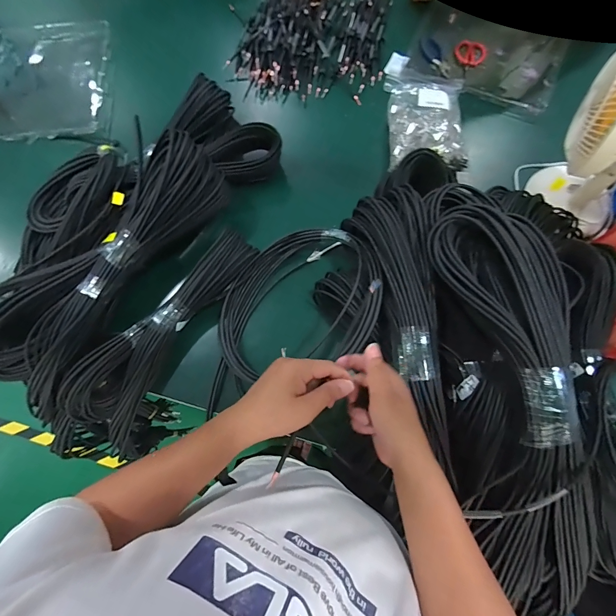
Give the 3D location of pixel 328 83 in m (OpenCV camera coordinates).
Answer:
(0.053, -0.566, 0.828)

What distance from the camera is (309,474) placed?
1.393 ft

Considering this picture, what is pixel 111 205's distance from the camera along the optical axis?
624mm

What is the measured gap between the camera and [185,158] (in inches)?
23.71

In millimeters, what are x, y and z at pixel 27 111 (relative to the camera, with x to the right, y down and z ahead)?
(-807, -565, 943)

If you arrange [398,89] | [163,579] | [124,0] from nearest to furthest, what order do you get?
1. [163,579]
2. [398,89]
3. [124,0]

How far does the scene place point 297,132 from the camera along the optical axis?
0.82m

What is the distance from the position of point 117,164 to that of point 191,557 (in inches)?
27.34

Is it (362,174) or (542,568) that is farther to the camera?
(362,174)

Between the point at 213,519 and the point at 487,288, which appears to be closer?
the point at 213,519

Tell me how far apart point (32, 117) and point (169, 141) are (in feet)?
2.25

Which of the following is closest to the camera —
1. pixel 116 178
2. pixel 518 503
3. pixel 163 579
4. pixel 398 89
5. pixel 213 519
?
pixel 163 579

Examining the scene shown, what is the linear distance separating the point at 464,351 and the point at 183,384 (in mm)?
522

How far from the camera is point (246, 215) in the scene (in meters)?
0.75

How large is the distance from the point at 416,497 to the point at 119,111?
103.4 centimetres

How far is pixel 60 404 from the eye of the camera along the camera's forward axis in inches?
22.16

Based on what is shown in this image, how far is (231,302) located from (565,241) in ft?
2.10

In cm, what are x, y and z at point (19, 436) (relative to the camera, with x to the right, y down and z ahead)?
(-120.9, 53.7, 137.3)

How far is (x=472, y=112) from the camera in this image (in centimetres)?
83.7

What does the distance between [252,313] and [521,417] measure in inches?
19.39

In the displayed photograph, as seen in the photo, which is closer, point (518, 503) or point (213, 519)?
point (213, 519)

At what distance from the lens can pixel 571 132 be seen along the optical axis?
566 mm

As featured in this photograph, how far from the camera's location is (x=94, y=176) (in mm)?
620
